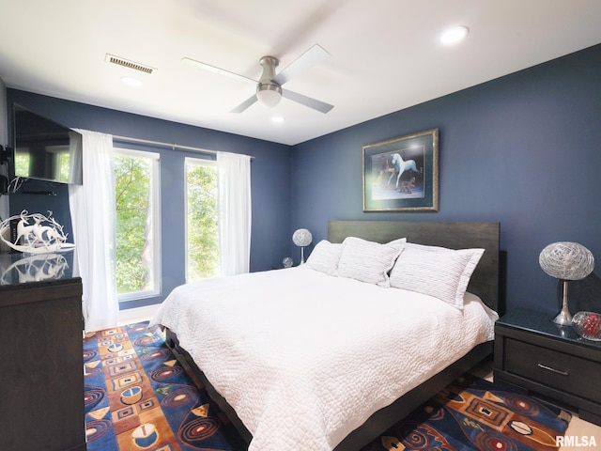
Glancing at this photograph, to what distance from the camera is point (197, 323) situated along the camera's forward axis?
6.49 feet

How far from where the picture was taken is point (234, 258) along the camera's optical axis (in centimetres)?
404

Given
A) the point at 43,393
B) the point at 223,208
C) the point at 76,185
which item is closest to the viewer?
the point at 43,393

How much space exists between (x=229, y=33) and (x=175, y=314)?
2179mm

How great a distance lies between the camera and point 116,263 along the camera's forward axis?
3438 mm

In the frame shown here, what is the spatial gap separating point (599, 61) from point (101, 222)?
469 cm

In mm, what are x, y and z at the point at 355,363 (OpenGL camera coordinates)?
(274, -687, -1397)

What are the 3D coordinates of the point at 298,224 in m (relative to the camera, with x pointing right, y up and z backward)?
(-0.04, 0.02, -4.81)

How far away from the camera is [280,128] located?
155 inches

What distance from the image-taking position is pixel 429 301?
217cm

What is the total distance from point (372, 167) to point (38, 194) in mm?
3610

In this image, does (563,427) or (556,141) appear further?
(556,141)

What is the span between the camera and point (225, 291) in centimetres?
240

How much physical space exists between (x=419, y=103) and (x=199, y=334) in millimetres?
3115

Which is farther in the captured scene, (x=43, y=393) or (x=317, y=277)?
(x=317, y=277)

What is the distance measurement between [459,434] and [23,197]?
412 centimetres

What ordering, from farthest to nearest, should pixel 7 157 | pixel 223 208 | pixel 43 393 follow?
pixel 223 208 → pixel 7 157 → pixel 43 393

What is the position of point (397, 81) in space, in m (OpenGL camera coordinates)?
(0.89, 1.32, -2.55)

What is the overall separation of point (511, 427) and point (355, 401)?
1.15 m

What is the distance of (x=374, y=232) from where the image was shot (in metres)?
3.44

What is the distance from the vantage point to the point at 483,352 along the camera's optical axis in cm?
231

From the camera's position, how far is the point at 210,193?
13.4ft

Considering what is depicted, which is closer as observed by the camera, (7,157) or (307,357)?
(307,357)
